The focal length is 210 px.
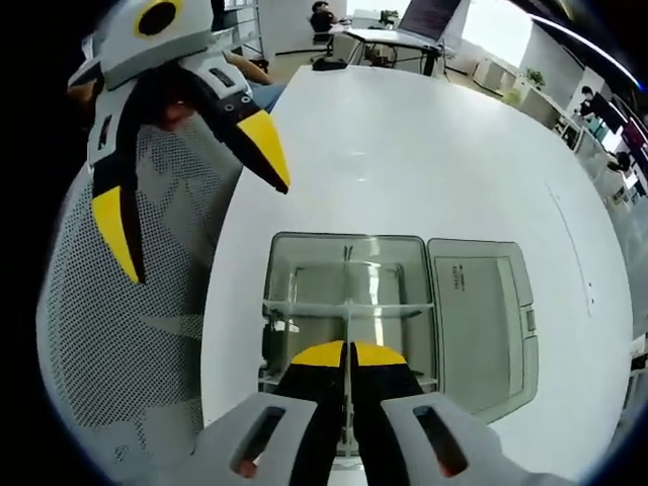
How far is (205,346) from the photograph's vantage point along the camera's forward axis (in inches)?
6.10

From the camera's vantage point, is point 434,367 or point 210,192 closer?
point 434,367

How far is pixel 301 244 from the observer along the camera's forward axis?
0.540 feet

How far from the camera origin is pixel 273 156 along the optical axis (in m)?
0.101

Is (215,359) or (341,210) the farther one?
(341,210)

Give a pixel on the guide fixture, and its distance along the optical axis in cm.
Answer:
(304, 243), 16.4 cm

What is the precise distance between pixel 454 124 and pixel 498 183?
0.166 m

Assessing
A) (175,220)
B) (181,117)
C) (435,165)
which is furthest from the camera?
(435,165)

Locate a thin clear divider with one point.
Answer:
[353,324]

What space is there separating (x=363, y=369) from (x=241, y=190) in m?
0.236

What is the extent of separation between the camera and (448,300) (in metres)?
0.151

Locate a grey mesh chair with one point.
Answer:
[132,334]

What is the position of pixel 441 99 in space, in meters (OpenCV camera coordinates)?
(0.252, -0.367, 0.394)

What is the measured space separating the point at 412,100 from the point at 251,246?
17.20 inches

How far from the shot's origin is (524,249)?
0.212 meters

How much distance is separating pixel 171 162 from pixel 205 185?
0.181ft

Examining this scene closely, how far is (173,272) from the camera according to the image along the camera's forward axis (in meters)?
0.173

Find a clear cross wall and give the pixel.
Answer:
[314, 307]

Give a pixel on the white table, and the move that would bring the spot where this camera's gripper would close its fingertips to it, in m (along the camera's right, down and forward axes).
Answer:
(405, 152), offset (0.082, -0.191, 0.148)

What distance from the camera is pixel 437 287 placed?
15.4 centimetres

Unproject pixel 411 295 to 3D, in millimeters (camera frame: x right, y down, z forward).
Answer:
(59, 40, 169)

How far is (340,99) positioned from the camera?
1.142 feet
